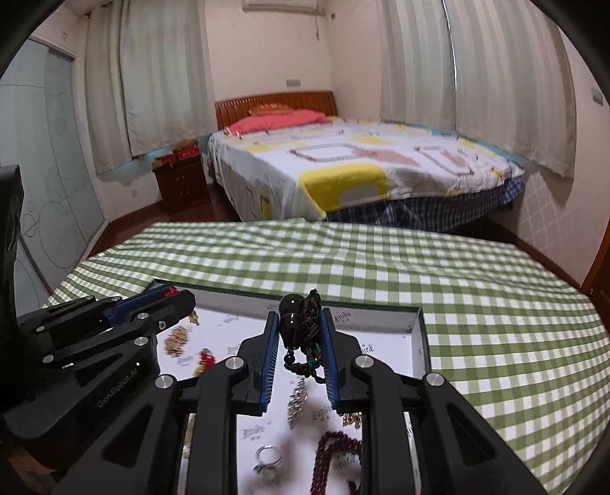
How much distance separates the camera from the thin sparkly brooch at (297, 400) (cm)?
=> Roughly 17.4 cm
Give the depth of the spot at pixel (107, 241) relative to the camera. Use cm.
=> Roughly 165.5 cm
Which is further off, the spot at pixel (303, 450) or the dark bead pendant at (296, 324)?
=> The spot at pixel (303, 450)
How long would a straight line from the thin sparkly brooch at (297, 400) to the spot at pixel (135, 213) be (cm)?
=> Roughly 264.2 cm
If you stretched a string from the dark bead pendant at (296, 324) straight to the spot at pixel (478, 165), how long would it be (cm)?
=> Roughly 113.3 cm
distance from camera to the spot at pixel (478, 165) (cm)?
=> Roughly 74.9 cm
